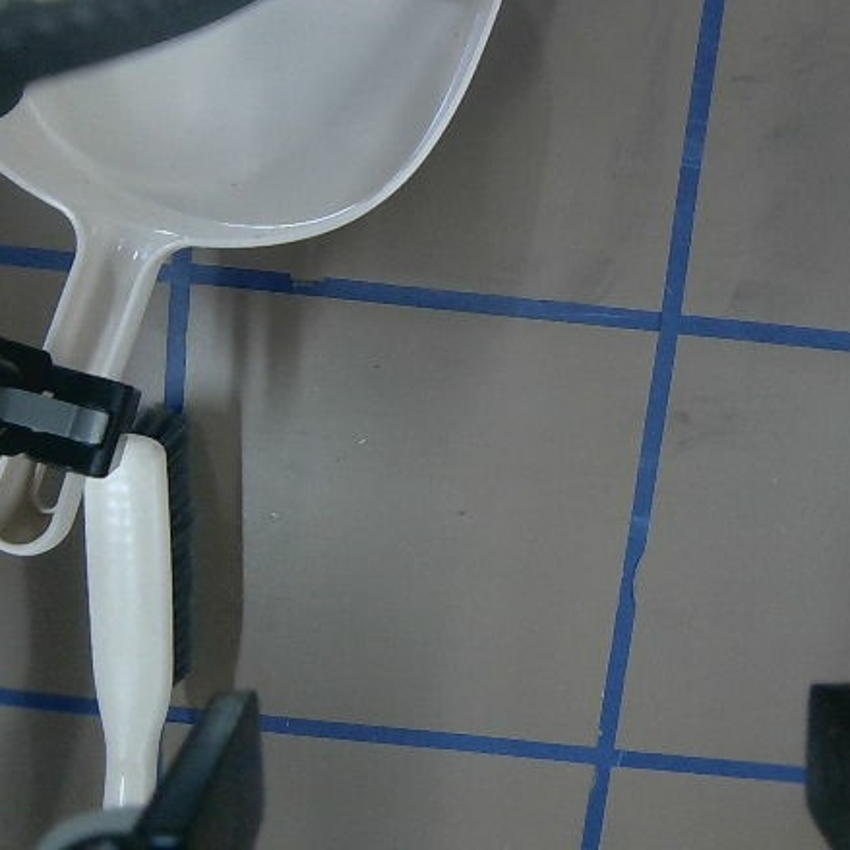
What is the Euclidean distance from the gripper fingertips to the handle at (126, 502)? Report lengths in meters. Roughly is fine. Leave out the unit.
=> 0.30
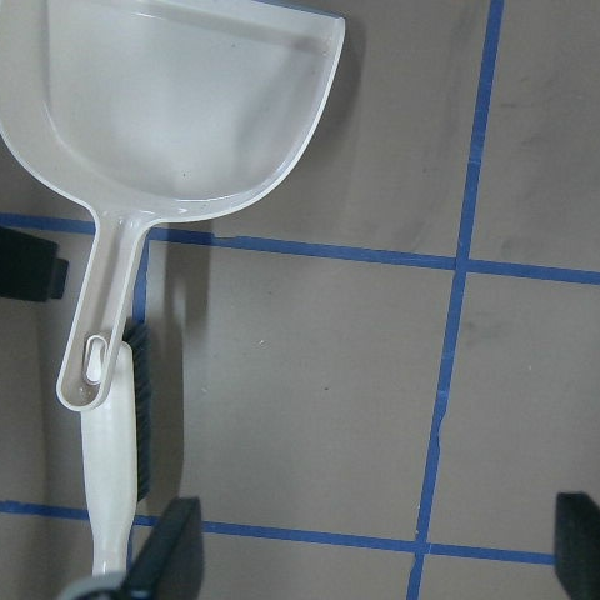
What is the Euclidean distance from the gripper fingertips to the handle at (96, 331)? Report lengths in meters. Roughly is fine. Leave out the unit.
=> 0.27
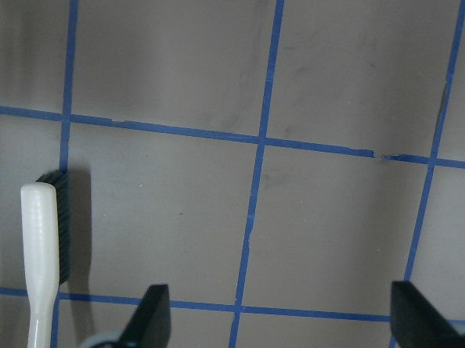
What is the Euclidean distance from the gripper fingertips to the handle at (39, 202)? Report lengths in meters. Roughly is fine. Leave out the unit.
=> 0.35
